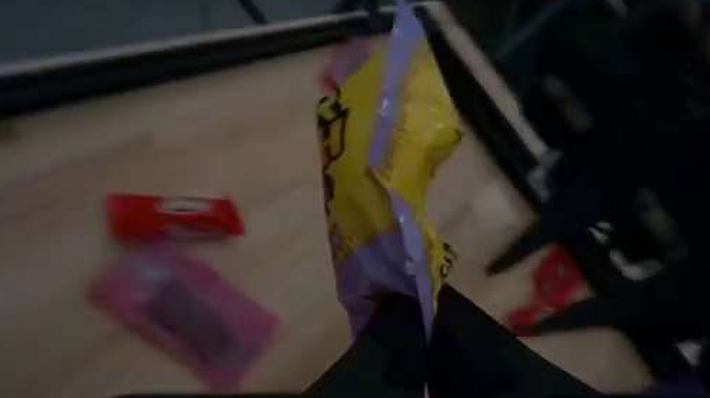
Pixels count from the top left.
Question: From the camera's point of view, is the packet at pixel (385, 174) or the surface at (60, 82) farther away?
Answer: the surface at (60, 82)

